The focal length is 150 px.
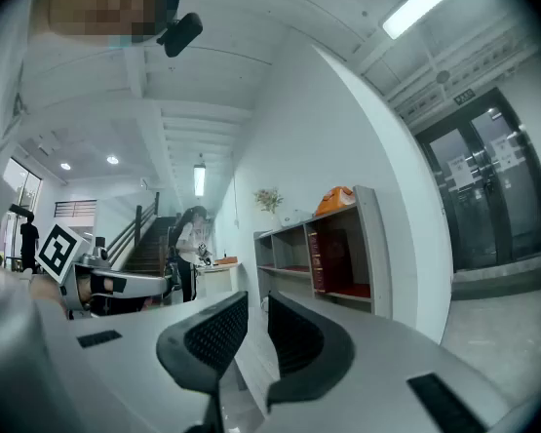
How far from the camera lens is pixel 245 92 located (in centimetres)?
138.2

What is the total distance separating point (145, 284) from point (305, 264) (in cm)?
77.3

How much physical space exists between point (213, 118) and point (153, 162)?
138.0cm

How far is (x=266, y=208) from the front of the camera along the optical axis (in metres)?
0.961

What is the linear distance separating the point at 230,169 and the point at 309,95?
209.0 cm

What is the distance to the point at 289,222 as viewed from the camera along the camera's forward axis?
75.7cm

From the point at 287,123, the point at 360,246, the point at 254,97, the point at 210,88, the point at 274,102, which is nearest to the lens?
the point at 360,246

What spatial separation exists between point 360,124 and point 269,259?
103.9cm

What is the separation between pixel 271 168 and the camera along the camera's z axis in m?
1.148

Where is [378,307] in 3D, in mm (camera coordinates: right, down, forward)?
(310, 255, 327)

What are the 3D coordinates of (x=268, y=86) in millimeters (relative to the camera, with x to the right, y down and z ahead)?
(-1, -1269, 1168)

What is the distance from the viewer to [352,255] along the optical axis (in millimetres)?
543

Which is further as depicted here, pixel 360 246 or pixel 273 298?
pixel 360 246

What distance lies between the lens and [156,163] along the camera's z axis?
2.127 m

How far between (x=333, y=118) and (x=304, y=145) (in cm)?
22.9

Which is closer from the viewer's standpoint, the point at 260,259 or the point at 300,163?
the point at 300,163

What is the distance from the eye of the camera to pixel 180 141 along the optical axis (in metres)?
2.010

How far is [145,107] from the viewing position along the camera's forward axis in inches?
44.87

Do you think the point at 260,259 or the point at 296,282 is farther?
the point at 260,259

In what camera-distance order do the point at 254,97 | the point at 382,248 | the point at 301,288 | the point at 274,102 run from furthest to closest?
the point at 254,97 > the point at 274,102 > the point at 301,288 > the point at 382,248

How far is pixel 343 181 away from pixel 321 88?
21.31 inches

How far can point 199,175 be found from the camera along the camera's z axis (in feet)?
7.934

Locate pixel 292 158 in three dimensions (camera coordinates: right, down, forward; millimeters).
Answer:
(144, -366, 895)
